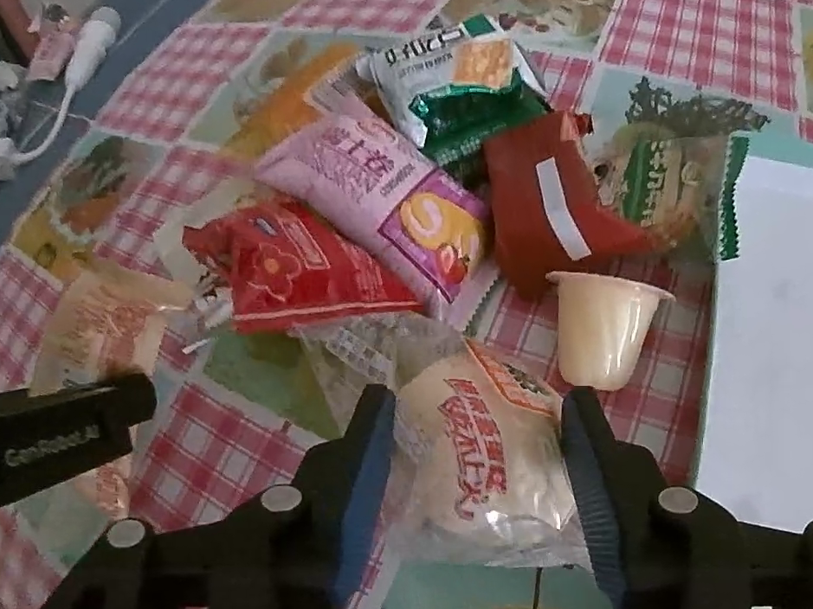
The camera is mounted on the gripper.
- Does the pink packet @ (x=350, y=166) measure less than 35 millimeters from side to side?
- no
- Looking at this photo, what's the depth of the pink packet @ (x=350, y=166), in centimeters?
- It's roughly 20.1 centimeters from the lens.
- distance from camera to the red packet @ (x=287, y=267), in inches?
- It's about 7.0 inches away.
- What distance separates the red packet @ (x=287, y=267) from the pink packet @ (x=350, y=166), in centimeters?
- Straight line: 4.8 centimeters.
